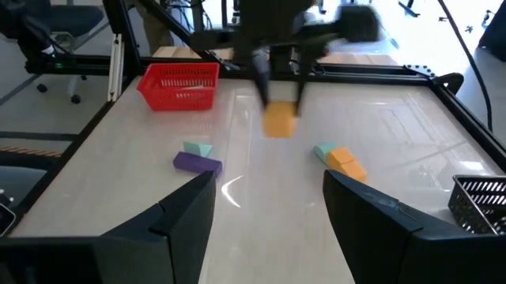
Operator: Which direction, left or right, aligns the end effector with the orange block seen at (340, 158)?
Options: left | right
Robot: right
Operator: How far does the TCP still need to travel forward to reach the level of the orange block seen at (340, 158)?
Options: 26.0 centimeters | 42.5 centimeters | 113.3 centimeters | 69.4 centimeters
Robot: 26.0 centimeters
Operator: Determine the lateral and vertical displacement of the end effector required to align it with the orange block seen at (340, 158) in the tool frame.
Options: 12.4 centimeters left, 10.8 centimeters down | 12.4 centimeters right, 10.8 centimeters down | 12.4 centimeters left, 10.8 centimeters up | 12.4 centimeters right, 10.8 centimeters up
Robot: 12.4 centimeters right, 10.8 centimeters down
